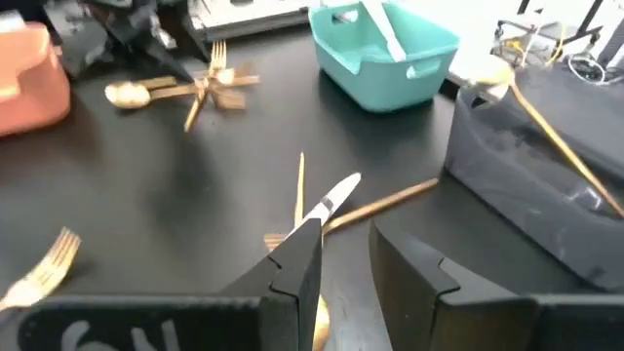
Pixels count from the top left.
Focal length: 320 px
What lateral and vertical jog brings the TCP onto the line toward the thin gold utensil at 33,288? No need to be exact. left 230 millimeters and down 109 millimeters
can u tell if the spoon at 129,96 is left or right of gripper left
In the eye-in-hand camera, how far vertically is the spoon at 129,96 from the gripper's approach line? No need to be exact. up 8 millimeters
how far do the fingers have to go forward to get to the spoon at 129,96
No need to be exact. around 341 millimeters
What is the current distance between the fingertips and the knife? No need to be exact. around 178 millimeters
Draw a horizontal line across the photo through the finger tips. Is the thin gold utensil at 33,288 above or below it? below
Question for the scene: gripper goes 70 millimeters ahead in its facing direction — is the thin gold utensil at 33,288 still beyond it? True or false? true
